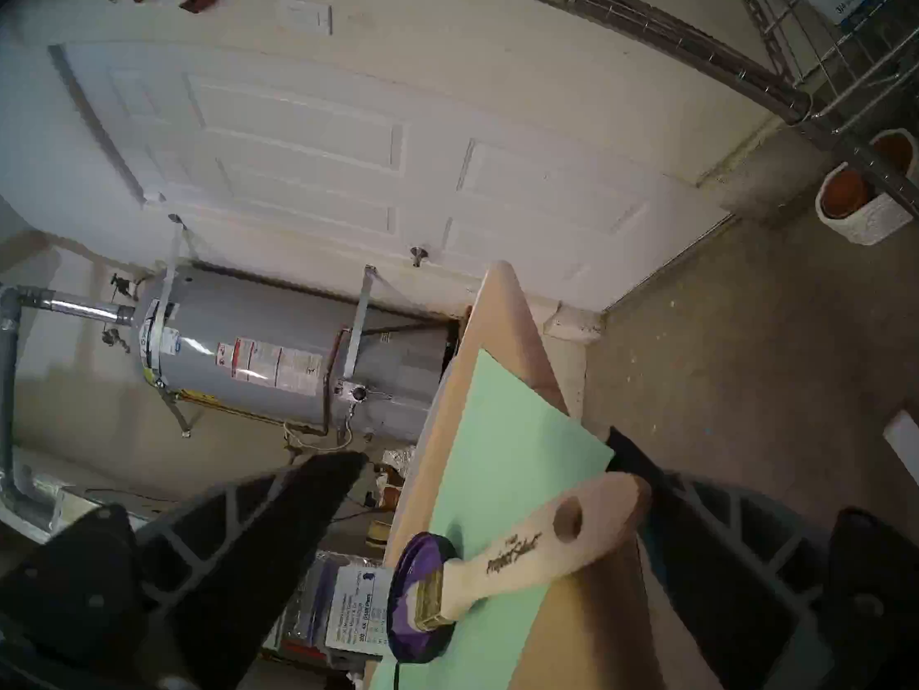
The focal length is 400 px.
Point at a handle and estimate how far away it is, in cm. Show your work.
Pixel: (567, 534)
Opposite edges: (526, 518), (560, 577)
Size in the image = √((560 − 526)² + (577 − 518)²) = 68 px
Physical size ≈ 1.9 cm
Depth = focal length × physical size ÷ size in the image = 400 × 1.9 ÷ 68 = 11.2 cm
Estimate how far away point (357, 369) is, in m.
1.732
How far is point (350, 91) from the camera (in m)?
0.917
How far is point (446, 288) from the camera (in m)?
1.780
